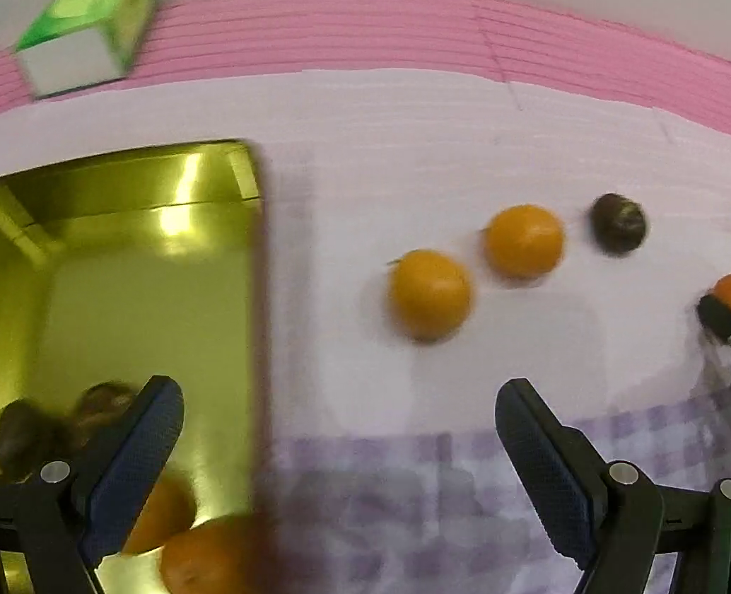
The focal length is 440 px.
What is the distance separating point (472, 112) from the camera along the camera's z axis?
270 mm

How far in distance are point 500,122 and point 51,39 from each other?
0.346 m

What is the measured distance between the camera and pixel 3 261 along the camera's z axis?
192mm

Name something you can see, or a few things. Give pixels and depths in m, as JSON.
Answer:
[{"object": "tin", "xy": [88, 292], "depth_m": 0.199}, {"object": "tissue box", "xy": [88, 26], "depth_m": 0.228}]

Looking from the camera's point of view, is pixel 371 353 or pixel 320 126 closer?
pixel 371 353

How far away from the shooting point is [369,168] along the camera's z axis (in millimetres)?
243

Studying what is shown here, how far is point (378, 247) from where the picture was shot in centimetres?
22.0

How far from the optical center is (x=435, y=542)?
0.161 metres

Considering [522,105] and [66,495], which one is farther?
[522,105]

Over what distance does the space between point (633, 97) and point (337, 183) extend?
0.283m

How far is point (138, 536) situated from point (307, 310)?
12.7 cm

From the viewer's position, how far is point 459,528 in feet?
0.537

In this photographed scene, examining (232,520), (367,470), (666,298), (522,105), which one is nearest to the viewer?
(232,520)

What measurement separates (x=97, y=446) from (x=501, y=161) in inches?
9.99

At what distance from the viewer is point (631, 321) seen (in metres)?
0.210

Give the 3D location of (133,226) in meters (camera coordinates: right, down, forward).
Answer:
(-0.129, -0.038, 0.217)

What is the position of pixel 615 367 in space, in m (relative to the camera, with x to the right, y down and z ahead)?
(0.130, 0.039, 0.198)

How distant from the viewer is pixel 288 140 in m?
0.251
